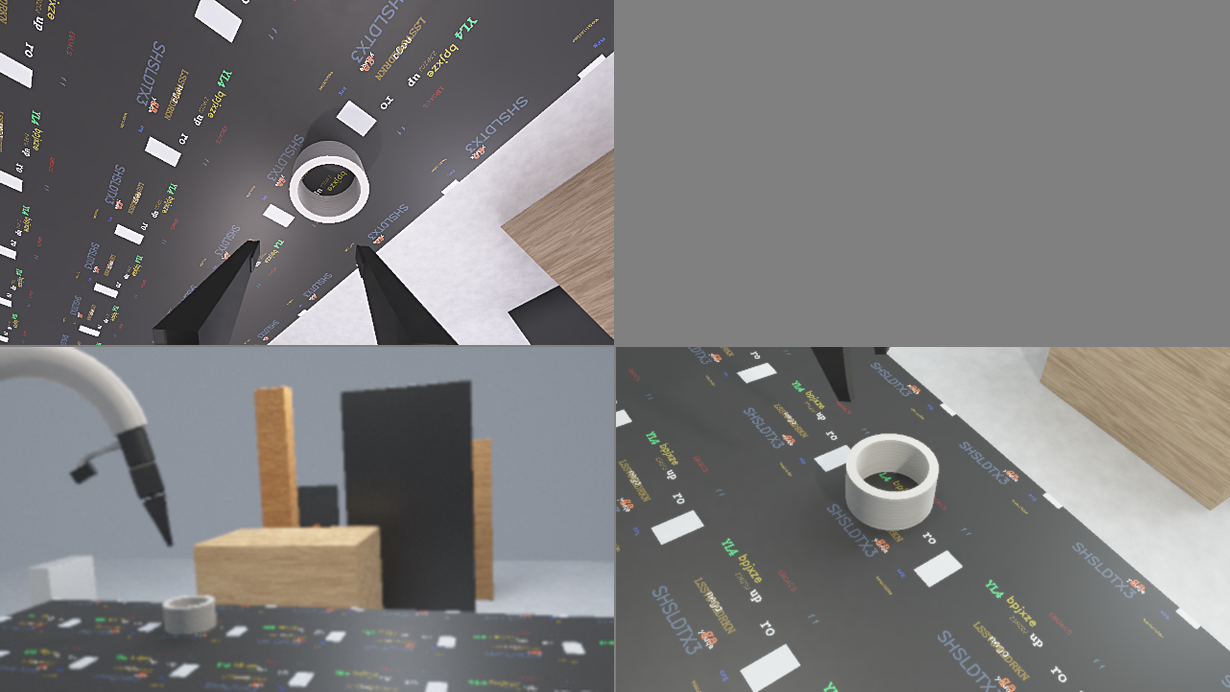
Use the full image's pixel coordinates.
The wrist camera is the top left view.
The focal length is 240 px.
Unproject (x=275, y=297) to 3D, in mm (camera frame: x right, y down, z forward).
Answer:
(-63, 245, 459)

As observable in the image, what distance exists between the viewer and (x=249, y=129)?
0.984ft

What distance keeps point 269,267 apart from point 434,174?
0.309 meters

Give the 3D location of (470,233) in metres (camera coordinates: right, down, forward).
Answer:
(0.926, 0.345, 1.330)

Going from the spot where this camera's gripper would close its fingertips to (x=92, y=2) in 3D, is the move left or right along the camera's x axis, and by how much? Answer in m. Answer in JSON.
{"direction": "left", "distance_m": 0.223}

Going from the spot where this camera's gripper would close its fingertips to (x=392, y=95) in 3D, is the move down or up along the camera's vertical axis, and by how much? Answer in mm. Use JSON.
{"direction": "up", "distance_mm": 145}

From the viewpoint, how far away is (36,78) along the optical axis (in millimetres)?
283

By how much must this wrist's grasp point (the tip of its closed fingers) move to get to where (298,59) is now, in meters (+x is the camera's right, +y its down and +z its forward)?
(-0.010, -0.180, 0.091)

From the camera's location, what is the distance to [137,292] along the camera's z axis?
472mm

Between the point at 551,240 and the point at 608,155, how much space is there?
46.1 centimetres

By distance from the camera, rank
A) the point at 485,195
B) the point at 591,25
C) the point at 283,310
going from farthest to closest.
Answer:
the point at 485,195 → the point at 283,310 → the point at 591,25

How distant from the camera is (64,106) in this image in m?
0.297

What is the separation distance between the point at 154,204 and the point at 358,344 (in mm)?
2169

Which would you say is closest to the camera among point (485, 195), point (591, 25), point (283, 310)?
point (591, 25)

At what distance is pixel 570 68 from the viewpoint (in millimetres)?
252

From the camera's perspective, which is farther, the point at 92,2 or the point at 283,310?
the point at 283,310

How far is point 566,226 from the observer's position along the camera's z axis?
3.468ft

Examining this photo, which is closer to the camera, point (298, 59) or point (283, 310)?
point (298, 59)

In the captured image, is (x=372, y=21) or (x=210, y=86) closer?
(x=372, y=21)

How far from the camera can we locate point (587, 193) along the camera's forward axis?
1.056 metres

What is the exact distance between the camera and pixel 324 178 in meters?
0.329

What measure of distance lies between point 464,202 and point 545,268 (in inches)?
15.94

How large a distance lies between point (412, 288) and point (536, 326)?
2.513 feet

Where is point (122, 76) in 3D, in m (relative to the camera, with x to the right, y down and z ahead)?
(-0.217, -0.113, 0.277)

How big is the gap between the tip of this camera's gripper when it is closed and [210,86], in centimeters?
22.2

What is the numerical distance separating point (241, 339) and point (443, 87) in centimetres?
62.9

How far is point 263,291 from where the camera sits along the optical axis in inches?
17.82
